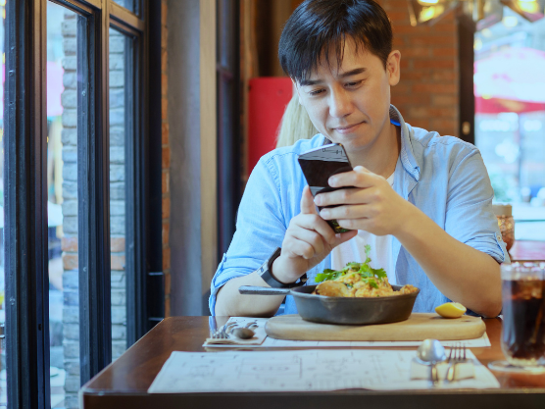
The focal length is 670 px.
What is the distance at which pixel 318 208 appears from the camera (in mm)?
1170

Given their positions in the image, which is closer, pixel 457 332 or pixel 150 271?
pixel 457 332

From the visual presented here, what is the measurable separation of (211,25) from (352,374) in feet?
6.81

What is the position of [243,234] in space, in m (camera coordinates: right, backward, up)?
(-0.06, -1.49, -0.07)

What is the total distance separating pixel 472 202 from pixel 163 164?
4.24 feet

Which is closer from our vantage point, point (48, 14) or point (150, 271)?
point (48, 14)

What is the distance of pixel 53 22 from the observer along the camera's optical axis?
166 cm

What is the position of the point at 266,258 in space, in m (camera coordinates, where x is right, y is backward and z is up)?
(-0.01, -1.47, -0.12)

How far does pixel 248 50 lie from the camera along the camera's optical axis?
12.7 ft

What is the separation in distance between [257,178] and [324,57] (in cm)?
37

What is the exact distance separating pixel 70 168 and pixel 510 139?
14.7 ft

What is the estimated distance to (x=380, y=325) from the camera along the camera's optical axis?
109 centimetres

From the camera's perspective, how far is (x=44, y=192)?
1.57m

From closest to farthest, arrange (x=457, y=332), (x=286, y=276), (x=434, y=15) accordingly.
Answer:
(x=457, y=332)
(x=286, y=276)
(x=434, y=15)

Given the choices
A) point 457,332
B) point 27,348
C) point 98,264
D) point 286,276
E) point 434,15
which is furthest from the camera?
point 434,15

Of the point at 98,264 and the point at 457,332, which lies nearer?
the point at 457,332

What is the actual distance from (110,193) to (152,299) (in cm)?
48

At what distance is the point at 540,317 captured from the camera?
2.95ft

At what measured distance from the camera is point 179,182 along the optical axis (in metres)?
2.55

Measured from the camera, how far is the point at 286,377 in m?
0.88

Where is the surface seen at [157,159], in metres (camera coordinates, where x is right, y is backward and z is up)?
(-0.40, -2.40, 0.16)

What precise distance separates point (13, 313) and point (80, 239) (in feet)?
1.42

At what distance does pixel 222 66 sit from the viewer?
3.29 m
